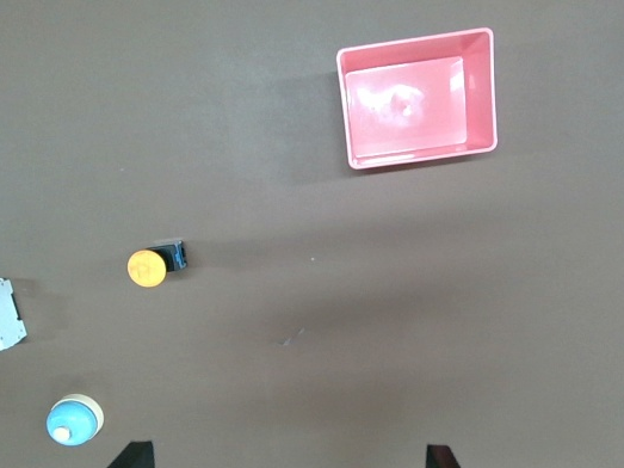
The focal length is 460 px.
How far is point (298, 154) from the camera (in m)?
0.52
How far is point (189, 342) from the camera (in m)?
0.58
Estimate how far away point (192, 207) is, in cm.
53.2
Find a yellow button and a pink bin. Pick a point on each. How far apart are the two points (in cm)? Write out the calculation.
Yellow button: pixel (146, 263), depth ≈ 46.9 cm
Pink bin: pixel (419, 94), depth ≈ 49.7 cm
Difference across the image ≈ 33.8 cm
Depth difference = 49.7 − 46.9 = 2.8 cm
Straight-line distance = √(difference across the image² + depth difference²) = √(33.8² + 2.8²) = 33.9 cm
